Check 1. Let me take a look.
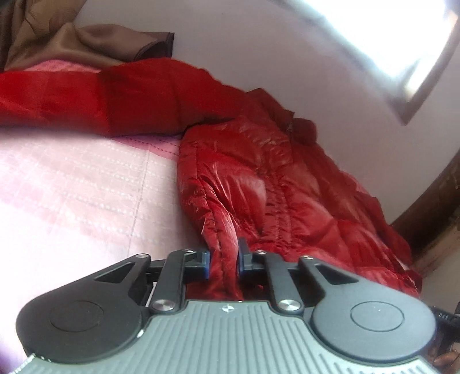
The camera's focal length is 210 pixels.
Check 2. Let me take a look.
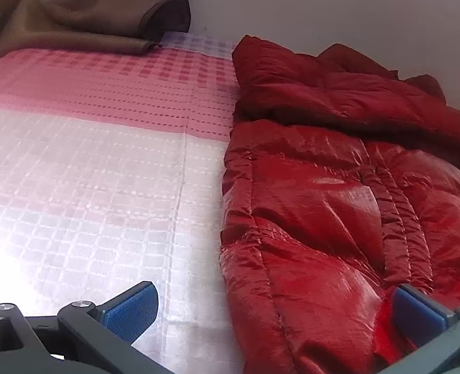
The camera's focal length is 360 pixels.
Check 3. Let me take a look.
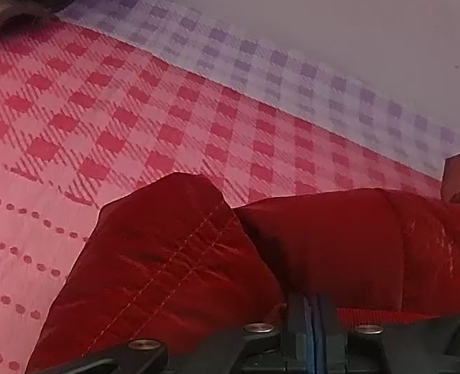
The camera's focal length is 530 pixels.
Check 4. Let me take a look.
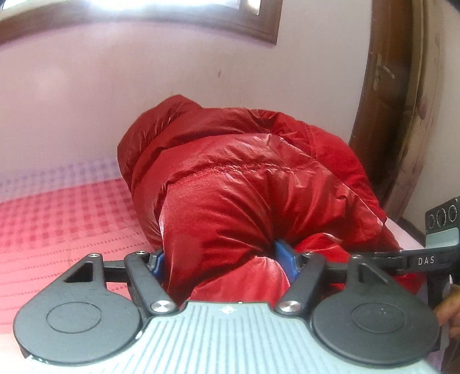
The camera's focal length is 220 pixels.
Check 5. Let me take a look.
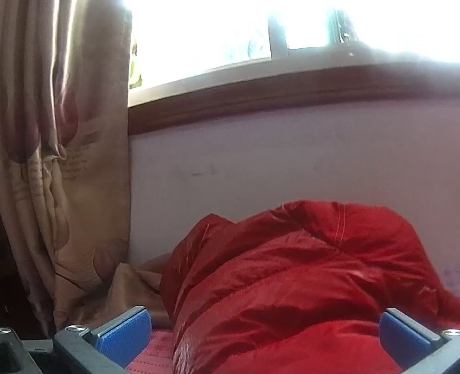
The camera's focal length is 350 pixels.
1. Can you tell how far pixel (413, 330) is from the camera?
9.7 centimetres
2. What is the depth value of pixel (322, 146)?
60.5 centimetres
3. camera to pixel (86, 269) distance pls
66.0 centimetres
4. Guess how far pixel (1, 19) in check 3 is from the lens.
27.7 centimetres
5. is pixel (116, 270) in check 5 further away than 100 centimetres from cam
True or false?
False
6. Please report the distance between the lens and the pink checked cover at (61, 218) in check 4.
31.0 centimetres
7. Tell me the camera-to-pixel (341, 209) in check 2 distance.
20.9 centimetres
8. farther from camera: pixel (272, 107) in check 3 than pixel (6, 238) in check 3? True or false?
True
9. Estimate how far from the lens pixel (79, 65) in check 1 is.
33.4 centimetres
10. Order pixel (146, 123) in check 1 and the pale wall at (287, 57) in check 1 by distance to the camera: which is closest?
Pixel (146, 123) in check 1
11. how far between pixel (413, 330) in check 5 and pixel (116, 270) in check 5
65.3 centimetres
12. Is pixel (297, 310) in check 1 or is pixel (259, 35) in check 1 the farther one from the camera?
Pixel (259, 35) in check 1
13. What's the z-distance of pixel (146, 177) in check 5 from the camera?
75.8 centimetres
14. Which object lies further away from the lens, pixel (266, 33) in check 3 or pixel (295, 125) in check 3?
Pixel (266, 33) in check 3
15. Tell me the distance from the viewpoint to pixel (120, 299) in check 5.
57.1 centimetres
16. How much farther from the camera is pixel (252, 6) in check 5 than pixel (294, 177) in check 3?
47.5 centimetres
